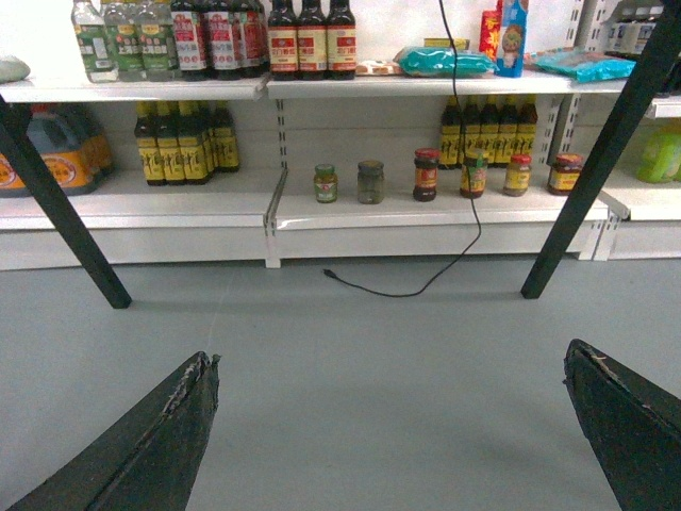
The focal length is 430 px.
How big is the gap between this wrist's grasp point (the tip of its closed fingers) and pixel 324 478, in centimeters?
67.2

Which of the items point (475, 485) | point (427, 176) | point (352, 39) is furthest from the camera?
point (427, 176)

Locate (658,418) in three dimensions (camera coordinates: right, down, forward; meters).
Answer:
(0.054, 0.027, 0.074)

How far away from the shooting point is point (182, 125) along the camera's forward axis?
4.019 ft

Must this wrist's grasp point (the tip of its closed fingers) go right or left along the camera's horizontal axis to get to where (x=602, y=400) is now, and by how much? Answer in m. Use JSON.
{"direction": "right", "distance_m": 0.044}

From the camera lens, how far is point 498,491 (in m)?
0.664

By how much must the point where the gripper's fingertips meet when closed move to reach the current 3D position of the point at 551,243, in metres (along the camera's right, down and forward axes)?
(0.452, -0.070, 0.863)

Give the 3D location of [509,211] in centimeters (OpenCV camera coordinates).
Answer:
(43.0, -14.1, 114.1)

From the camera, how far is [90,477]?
65 millimetres

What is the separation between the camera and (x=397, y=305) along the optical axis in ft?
3.525

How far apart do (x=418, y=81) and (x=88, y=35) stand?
77.6 cm

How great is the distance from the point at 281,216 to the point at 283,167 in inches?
14.78

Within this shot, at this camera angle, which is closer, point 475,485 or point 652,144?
point 475,485

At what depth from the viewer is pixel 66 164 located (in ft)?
3.905

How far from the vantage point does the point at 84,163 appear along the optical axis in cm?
122.1

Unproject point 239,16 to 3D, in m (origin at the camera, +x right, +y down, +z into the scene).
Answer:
(-0.267, -0.619, 1.066)

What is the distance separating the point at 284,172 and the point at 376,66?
466 mm

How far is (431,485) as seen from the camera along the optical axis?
2.214ft

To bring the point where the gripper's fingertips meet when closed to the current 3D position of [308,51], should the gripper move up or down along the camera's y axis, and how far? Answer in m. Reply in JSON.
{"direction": "up", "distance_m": 0.526}

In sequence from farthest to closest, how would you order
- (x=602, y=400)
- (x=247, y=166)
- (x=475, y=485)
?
1. (x=247, y=166)
2. (x=475, y=485)
3. (x=602, y=400)

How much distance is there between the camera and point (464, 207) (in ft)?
3.823

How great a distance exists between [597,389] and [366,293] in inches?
40.54

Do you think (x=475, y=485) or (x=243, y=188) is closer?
(x=475, y=485)

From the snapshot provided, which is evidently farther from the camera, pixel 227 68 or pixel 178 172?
pixel 178 172

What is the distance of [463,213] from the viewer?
44.87 inches

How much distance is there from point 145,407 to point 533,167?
1583 millimetres

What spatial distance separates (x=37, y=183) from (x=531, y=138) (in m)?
1.335
